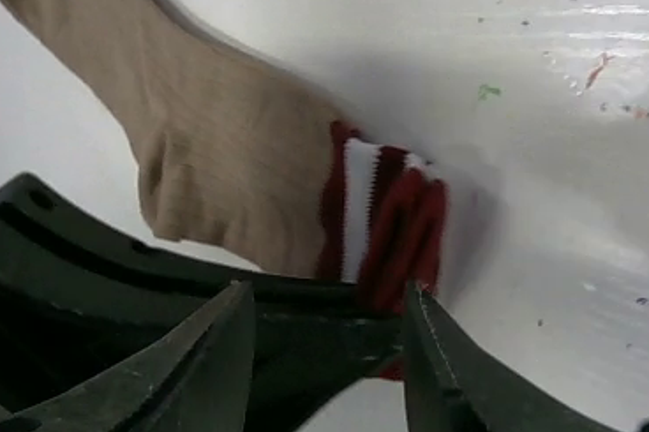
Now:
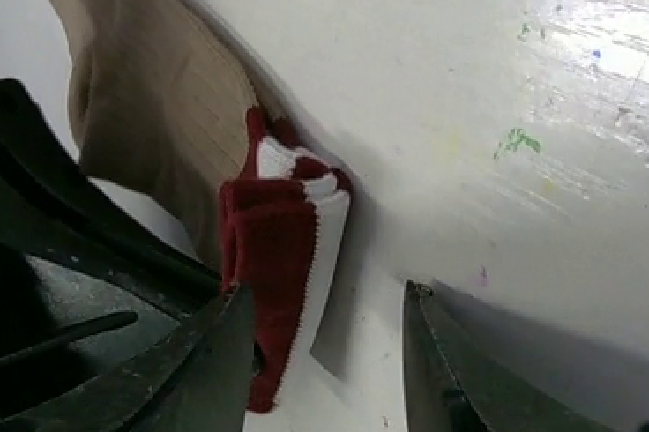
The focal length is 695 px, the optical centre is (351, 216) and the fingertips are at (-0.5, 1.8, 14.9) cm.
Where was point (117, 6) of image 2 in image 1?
[188, 85]
